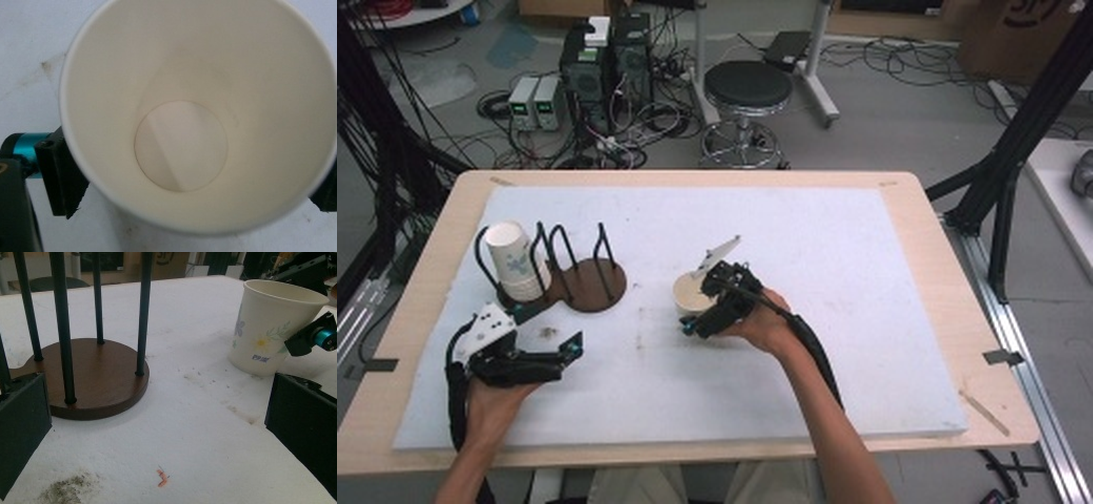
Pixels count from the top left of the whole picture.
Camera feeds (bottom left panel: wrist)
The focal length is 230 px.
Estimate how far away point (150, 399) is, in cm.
19.1
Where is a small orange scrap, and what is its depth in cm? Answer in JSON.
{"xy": [162, 476], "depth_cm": 13.6}
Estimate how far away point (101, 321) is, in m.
0.221
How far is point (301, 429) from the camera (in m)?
0.073
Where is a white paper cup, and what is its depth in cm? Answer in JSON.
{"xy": [272, 331], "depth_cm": 20.7}
